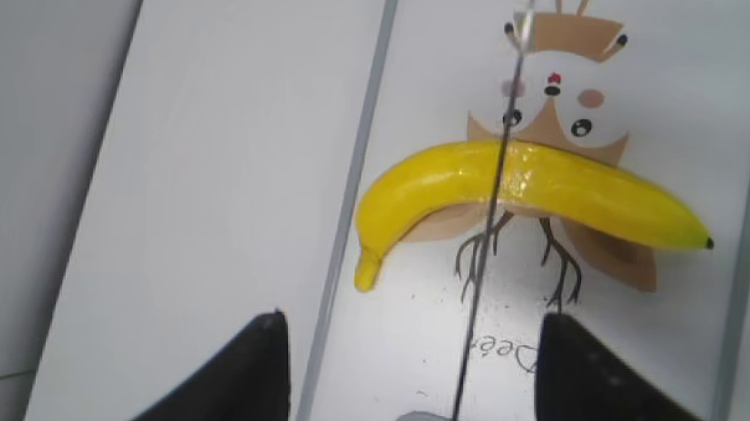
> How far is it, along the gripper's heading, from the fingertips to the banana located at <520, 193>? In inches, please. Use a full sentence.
Counting only the direction the gripper points, the banana located at <520, 193> is ahead of the jaw tips by 7.6 in.
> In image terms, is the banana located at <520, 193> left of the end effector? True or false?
False
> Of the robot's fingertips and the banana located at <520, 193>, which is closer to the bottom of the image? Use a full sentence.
The robot's fingertips are nearer the bottom of the image than the banana located at <520, 193>.
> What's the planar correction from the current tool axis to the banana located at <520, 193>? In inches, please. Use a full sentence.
To center the banana located at <520, 193> on the tool axis, the gripper moves 2.3 in to the right and 1.3 in down.
